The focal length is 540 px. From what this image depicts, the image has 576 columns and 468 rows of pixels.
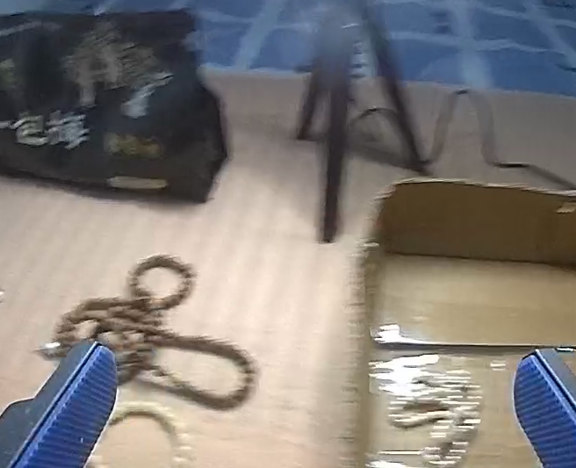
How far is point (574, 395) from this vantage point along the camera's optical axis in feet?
0.282

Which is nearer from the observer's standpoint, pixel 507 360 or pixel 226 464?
pixel 226 464

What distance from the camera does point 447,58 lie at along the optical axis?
0.631 metres

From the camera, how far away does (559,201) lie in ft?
1.070

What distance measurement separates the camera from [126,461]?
10.71 inches

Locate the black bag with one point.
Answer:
(95,121)

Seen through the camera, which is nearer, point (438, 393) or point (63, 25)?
point (438, 393)

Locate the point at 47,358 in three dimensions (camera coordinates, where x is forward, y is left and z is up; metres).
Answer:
(0.320, 0.155, -0.082)

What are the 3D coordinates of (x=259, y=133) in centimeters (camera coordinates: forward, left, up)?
(49.5, 2.7, 9.2)

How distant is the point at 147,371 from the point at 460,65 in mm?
512

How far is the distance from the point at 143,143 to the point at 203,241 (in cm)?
8.8

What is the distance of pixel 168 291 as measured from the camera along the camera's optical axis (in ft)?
1.191

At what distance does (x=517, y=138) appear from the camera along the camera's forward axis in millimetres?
483

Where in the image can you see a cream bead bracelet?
(139, 450)

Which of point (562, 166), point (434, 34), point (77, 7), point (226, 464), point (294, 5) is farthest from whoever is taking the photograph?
point (77, 7)

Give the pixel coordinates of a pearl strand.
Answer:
[433, 415]

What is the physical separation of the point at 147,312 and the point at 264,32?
0.479 m

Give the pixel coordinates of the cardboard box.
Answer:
(490, 235)

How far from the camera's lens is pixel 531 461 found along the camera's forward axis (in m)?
0.255

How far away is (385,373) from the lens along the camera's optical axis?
304 millimetres

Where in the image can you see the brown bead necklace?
(165,341)

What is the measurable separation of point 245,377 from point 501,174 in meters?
0.284
